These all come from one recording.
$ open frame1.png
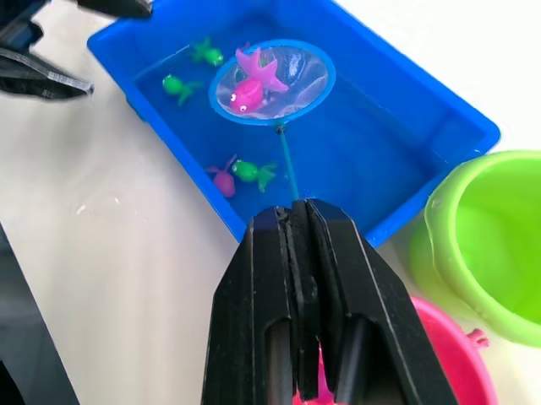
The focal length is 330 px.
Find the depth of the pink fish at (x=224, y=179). Roughly 0.284 m.
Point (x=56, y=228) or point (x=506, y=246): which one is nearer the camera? Point (x=506, y=246).
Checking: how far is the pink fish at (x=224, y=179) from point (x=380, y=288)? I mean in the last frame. Roughly 0.234 m.
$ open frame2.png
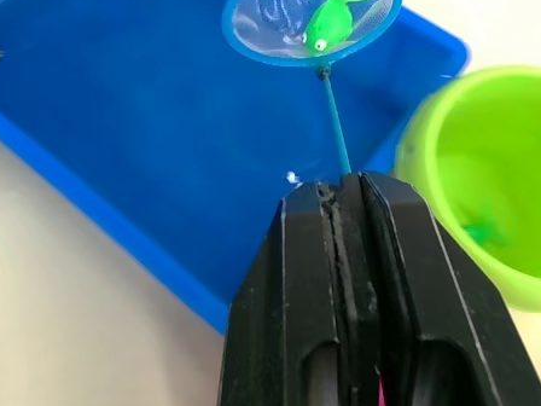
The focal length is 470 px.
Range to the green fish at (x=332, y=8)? Roughly 0.190 m.
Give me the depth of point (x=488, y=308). Roughly 0.059 m.
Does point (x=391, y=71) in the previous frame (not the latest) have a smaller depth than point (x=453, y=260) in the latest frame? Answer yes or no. No.
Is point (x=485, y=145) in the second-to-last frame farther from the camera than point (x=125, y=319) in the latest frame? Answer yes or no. No.
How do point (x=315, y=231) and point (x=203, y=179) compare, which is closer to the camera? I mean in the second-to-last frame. Point (x=315, y=231).
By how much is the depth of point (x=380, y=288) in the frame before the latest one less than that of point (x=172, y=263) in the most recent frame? 0.152 m.
